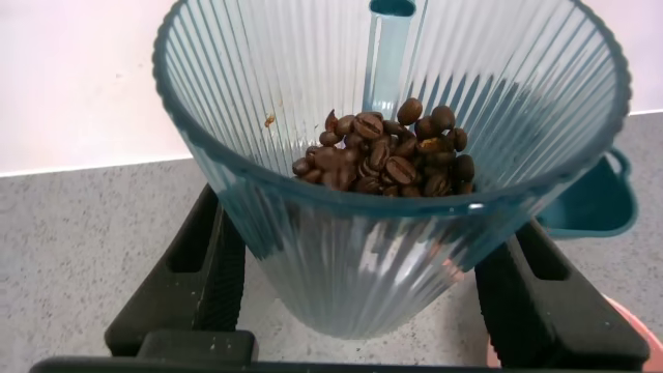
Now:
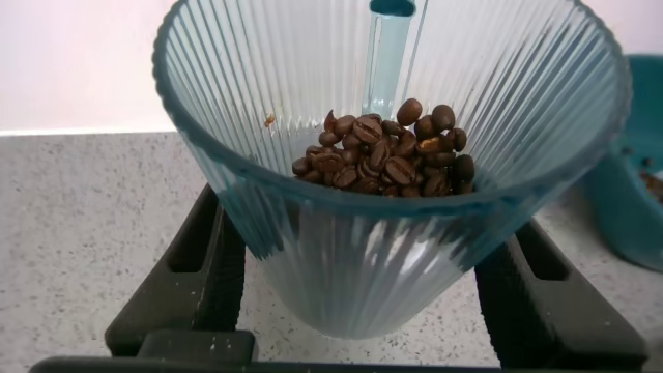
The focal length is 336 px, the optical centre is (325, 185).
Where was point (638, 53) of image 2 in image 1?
hidden
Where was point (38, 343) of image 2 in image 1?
[34, 342]
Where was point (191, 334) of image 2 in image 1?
on the gripper
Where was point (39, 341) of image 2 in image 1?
[34, 340]
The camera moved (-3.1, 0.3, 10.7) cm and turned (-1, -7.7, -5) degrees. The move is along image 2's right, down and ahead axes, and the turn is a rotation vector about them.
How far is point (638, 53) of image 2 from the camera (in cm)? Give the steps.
Match in image 1: hidden, so can't triangulate
Estimated depth ≈ 30.3 cm
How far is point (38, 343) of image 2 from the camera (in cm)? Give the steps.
Match in image 1: (34, 342)
Lens distortion: small
Corrected for the turn = (34, 342) rotated by (1, 7.7, 5) degrees = (96, 299)
Parallax in x = 96 - 38 = 58 px
Pixels from centre = 96 - 325 = -229 px
Depth = (focal length × move right - pixels from centre × move ahead) / parallax = (336 × (-3.1) - (-229) × 10.7) / 58 = (-1041.6 - (-2450.3)) / 58 = 1408.7 / 58 = 24.3 cm
